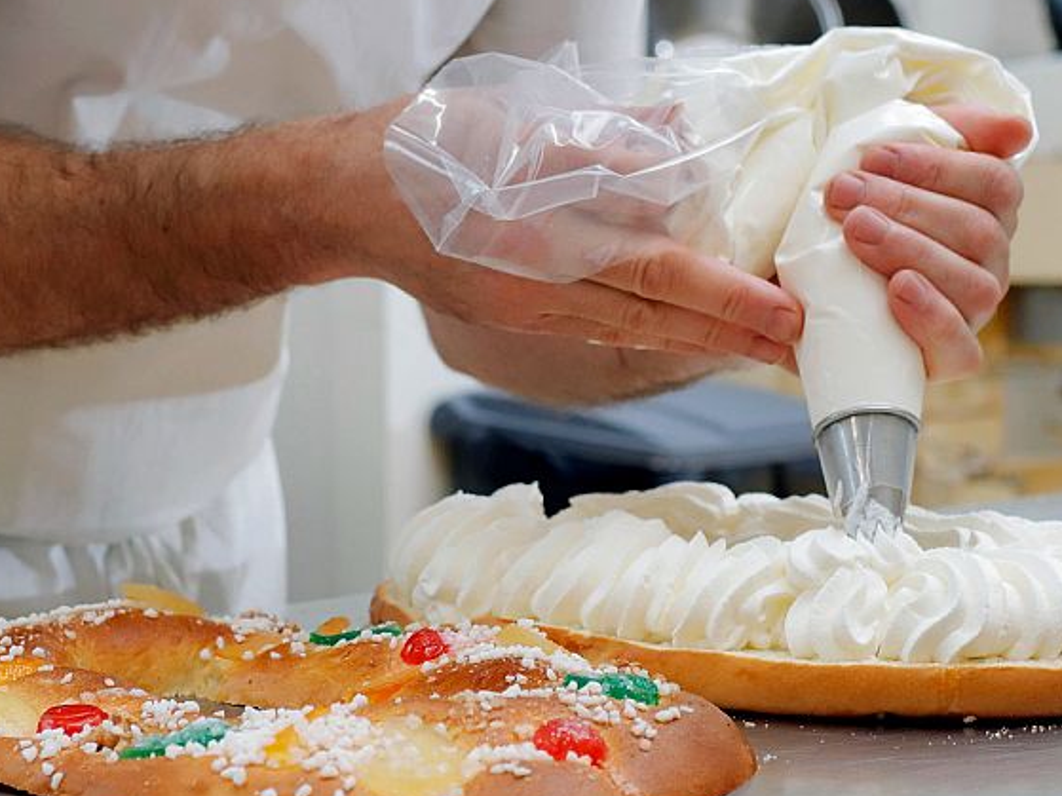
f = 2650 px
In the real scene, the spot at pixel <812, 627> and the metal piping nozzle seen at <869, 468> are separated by 0.08 m, point to point.
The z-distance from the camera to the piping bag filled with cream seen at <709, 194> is 1.04 m.
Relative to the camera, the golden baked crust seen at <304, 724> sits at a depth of 0.90 m.
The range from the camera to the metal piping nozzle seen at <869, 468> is 1.04 m.
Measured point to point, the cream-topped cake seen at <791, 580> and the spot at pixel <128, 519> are 0.37 m apart.
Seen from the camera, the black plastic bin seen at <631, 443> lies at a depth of 1.95 m.
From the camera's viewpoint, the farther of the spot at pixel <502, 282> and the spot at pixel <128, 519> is the spot at pixel <128, 519>.
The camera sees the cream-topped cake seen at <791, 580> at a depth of 1.02 m.
